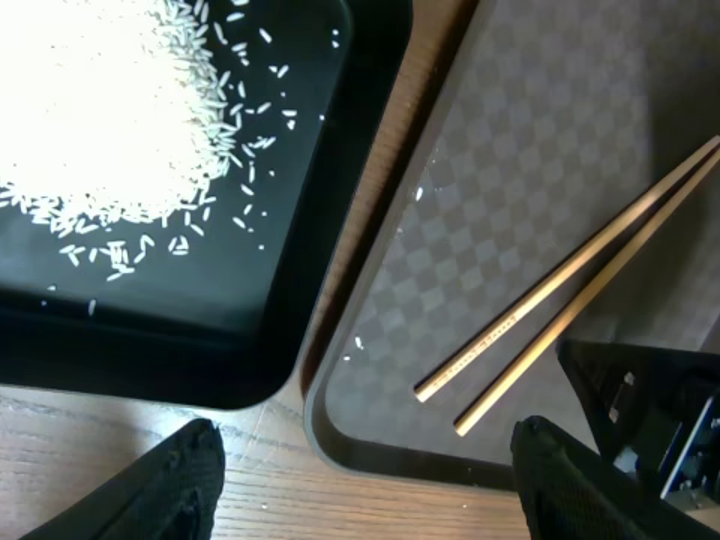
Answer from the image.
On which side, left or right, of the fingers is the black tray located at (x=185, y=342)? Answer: left
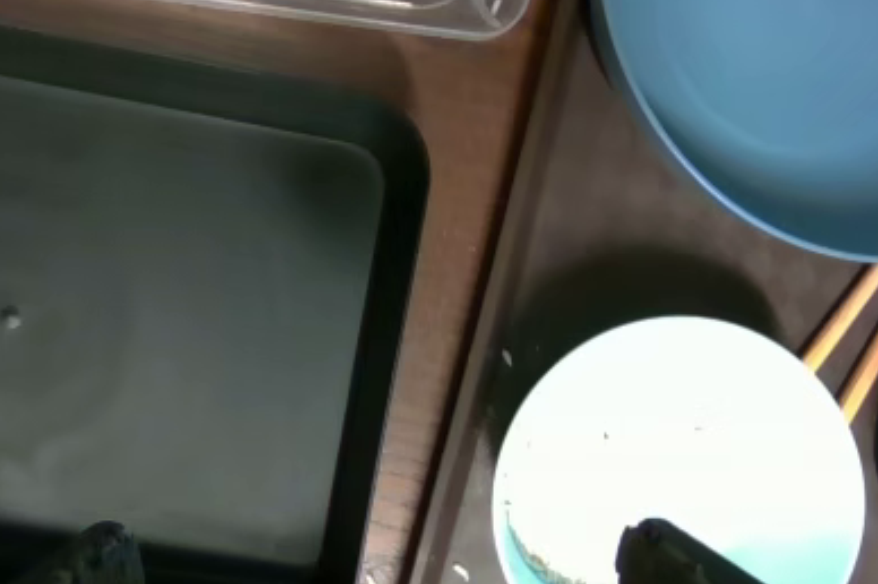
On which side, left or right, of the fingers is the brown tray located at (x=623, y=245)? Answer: right
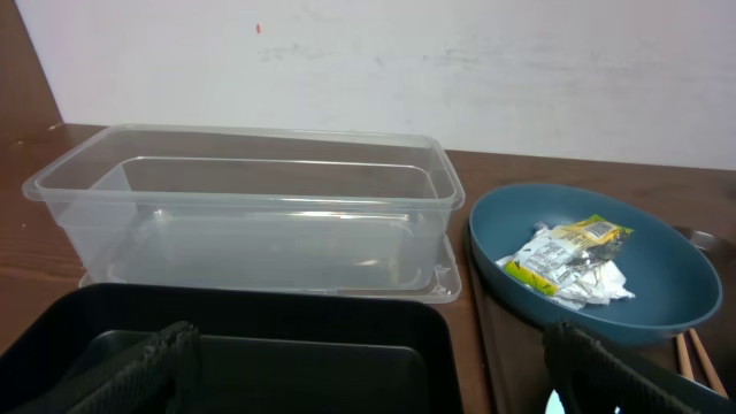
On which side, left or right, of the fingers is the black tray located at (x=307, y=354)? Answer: left
